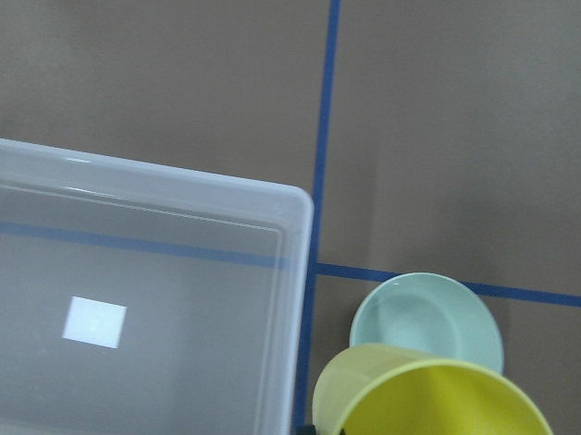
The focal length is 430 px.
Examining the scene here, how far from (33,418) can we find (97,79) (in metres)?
0.294

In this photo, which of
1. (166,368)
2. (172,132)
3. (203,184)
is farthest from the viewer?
(172,132)

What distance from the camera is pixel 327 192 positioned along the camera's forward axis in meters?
0.391

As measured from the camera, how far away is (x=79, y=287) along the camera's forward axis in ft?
1.185

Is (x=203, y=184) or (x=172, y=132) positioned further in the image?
(x=172, y=132)

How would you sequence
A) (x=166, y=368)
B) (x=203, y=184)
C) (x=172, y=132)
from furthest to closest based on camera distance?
(x=172, y=132) → (x=166, y=368) → (x=203, y=184)

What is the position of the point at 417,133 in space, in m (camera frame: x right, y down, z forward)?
(0.120, -0.079, 0.406)

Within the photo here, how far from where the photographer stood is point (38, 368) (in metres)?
0.348

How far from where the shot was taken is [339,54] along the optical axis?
0.414 metres

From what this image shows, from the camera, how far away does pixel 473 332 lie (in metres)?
0.358

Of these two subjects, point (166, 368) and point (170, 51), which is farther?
point (170, 51)

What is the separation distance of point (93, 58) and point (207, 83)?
10.7cm

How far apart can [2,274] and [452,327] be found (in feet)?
1.268

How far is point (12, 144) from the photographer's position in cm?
27.8

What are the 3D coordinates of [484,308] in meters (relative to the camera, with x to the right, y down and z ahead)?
(0.153, 0.072, 0.340)

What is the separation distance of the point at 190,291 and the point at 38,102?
0.721ft

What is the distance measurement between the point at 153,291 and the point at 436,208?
26.2 cm

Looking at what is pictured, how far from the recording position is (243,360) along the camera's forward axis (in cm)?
36.0

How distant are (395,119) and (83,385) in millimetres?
357

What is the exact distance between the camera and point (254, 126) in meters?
0.396

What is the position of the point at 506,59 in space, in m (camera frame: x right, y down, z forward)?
(0.213, -0.156, 0.426)

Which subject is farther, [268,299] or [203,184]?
[268,299]

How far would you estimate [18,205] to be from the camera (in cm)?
36.9
